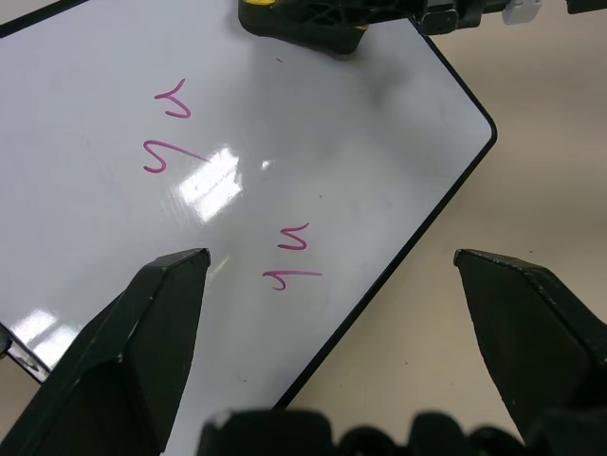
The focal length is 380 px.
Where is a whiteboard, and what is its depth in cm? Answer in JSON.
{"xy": [279, 137], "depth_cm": 18.7}
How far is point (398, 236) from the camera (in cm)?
19.9
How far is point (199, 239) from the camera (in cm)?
16.2
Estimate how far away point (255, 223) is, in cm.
17.2
